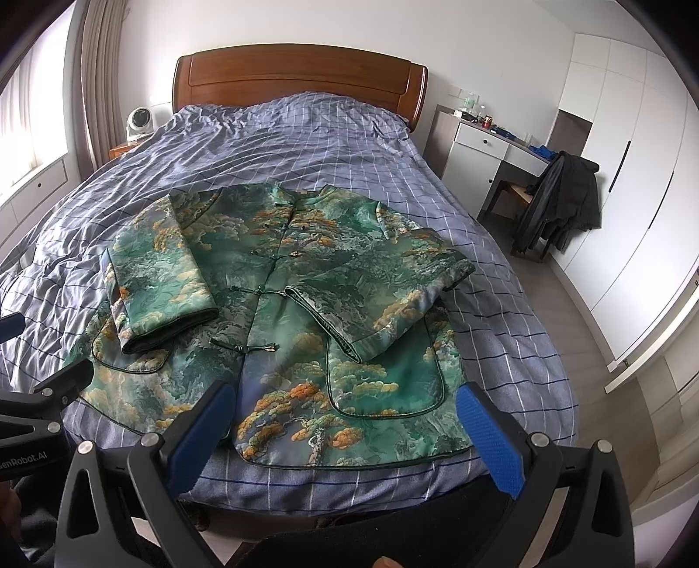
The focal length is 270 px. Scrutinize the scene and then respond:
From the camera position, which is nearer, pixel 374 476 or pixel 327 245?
pixel 374 476

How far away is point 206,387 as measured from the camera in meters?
0.253

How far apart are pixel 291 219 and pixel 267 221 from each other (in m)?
0.052

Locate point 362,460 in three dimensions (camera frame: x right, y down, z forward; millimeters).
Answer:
(18, 156, 232)

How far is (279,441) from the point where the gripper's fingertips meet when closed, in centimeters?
16.7

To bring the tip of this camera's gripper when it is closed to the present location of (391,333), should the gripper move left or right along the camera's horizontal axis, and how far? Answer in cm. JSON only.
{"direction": "right", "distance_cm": 5.5}

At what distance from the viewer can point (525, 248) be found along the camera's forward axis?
1.594 meters

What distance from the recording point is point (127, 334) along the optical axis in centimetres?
24.8

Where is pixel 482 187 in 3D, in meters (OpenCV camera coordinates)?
(1.022, -0.857, 1.652)

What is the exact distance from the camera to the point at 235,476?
0.226 m

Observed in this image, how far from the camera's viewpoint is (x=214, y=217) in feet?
1.601

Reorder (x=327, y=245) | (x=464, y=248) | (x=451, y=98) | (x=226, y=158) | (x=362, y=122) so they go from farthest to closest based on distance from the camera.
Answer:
(x=451, y=98)
(x=362, y=122)
(x=226, y=158)
(x=464, y=248)
(x=327, y=245)

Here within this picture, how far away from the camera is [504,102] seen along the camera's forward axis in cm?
148.1

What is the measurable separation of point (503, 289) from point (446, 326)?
229 millimetres

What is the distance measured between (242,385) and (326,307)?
0.136 metres

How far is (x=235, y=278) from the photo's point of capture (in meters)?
0.374

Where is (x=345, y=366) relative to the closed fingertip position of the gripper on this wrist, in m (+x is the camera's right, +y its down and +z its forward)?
(0.000, 0.036, 0.172)

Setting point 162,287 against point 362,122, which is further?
point 362,122

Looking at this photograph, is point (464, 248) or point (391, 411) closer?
point (391, 411)

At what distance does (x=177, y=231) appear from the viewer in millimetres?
396

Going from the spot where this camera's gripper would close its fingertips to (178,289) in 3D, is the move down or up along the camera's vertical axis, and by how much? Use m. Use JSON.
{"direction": "up", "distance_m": 0.055}

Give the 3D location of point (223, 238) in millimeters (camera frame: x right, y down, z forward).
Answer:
(-222, -119, 448)

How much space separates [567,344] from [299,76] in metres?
2.420

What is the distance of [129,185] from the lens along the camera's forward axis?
58.1 centimetres

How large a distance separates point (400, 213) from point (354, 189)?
0.156 metres

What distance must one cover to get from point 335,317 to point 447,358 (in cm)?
15.3

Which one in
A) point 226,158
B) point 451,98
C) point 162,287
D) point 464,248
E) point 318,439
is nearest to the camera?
point 318,439
